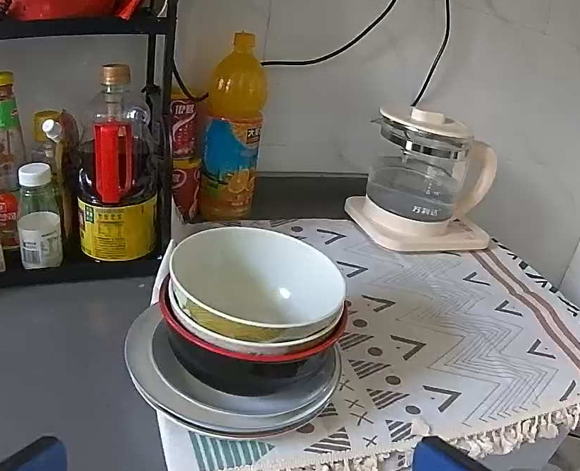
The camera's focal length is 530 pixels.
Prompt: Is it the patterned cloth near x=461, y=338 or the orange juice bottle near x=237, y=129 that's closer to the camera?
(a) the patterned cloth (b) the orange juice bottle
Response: a

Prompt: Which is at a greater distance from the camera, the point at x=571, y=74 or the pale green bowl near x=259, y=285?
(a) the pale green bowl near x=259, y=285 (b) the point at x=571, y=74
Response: b

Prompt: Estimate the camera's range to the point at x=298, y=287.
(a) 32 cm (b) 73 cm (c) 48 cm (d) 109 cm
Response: c

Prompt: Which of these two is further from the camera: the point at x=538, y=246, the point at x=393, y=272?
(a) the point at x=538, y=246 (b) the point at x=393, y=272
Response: a

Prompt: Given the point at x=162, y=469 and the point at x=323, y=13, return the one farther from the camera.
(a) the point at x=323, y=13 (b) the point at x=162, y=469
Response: a

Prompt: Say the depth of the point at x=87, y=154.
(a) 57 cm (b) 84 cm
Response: a

